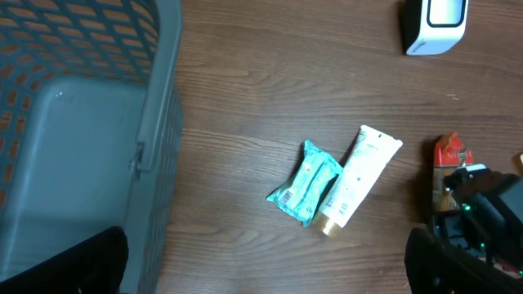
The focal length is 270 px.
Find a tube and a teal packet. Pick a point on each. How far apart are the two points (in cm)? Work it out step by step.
Tube: at (377, 146), depth ≈ 46.2 cm
Teal packet: at (295, 197), depth ≈ 44.3 cm
Offset in the image plane ≈ 16.8 cm
Depth offset = 46.2 - 44.3 = 1.9 cm
Straight-line distance = √(offset in the image plane² + depth offset²) = √(16.8² + 1.9²) = 16.9 cm
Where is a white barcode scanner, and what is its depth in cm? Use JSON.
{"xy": [435, 17], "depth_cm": 46.9}
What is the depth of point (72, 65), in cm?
40.2
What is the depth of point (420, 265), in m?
0.08
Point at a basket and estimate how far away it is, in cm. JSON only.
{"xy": [91, 109], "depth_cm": 45.1}
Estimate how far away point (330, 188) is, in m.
0.46
